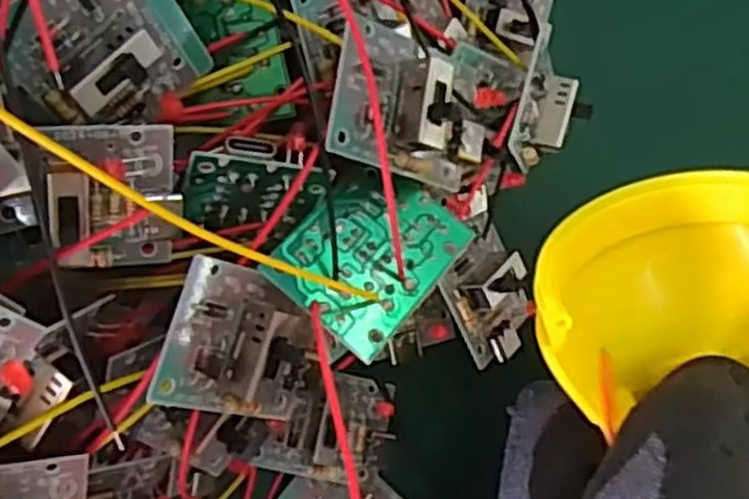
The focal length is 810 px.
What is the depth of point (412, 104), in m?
0.145
